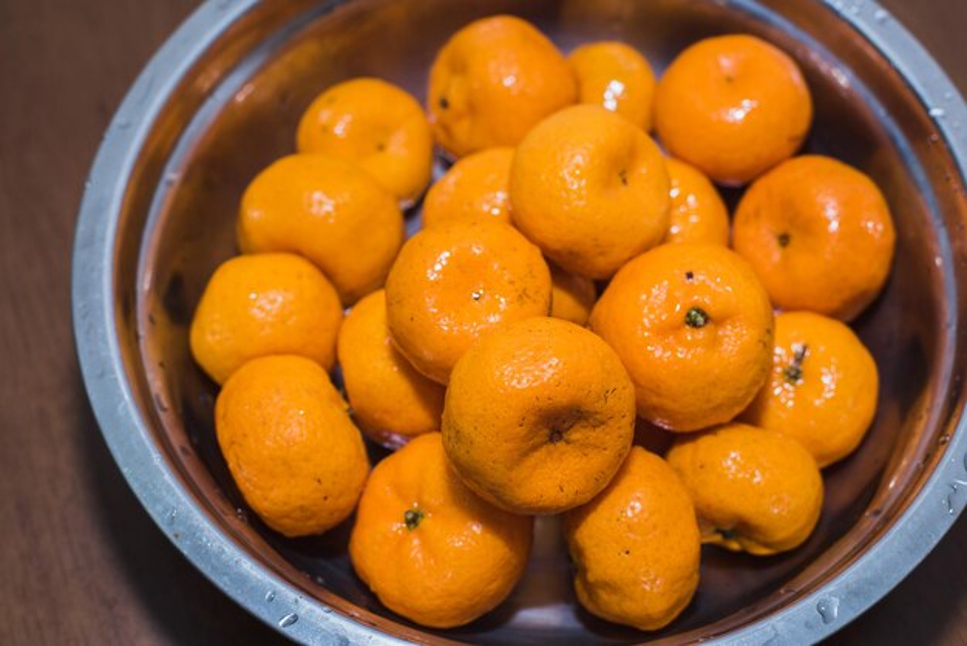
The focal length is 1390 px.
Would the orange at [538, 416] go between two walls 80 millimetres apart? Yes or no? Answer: yes
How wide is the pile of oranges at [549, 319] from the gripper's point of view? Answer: 228 millimetres
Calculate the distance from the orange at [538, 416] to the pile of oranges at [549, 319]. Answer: 34 millimetres
